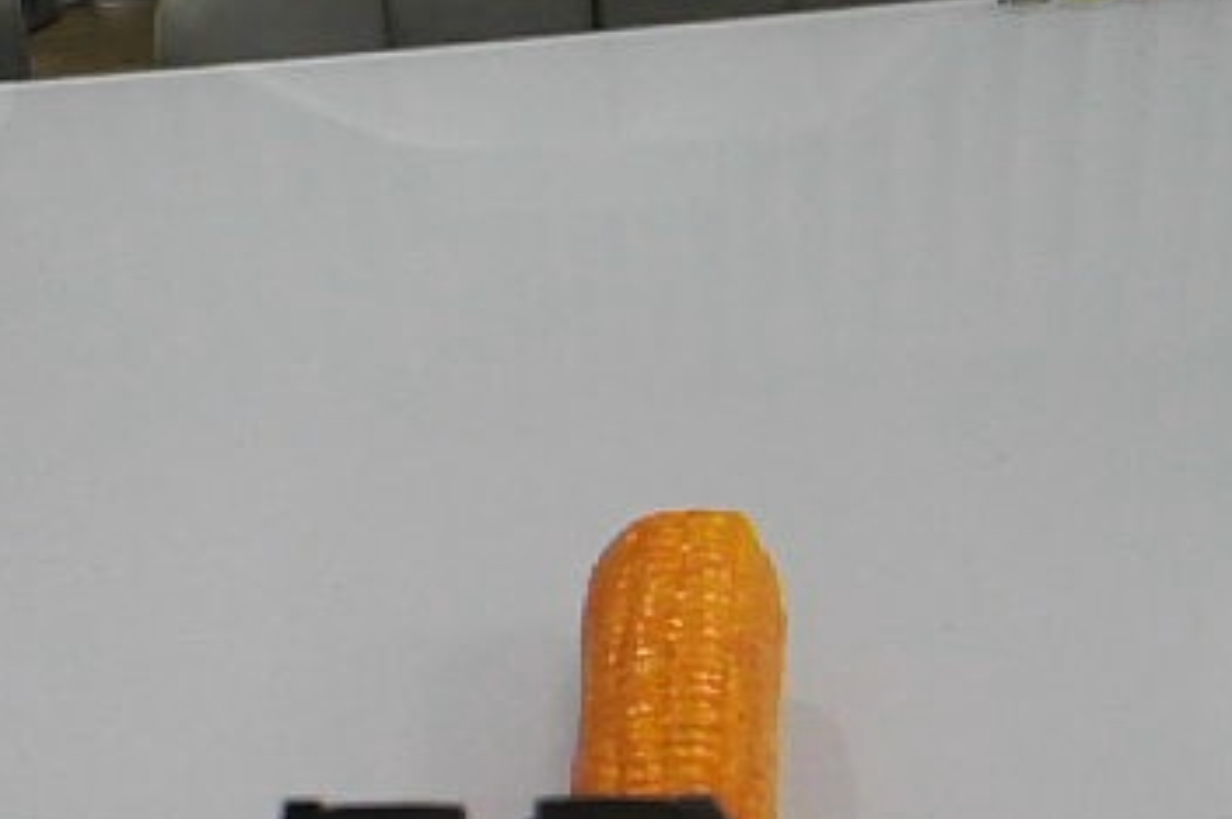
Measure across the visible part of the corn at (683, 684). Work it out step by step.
True span ≈ 4.1 cm
Edge pixels: (584, 680), (787, 690)
Span in pixels = √((787 − 584)² + (690 − 680)²) = 203 px
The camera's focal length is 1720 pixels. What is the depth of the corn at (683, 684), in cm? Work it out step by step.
Distance = focal length × true span / span in pixels = 1720 × 4.1 / 203 = 34.7 cm
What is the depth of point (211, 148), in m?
0.766
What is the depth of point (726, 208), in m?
0.651
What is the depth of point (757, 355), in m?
0.546
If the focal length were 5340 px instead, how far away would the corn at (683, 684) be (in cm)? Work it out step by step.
Distance = focal length × true span / span in pixels = 5340 × 4.1 / 203 = 107.9 cm
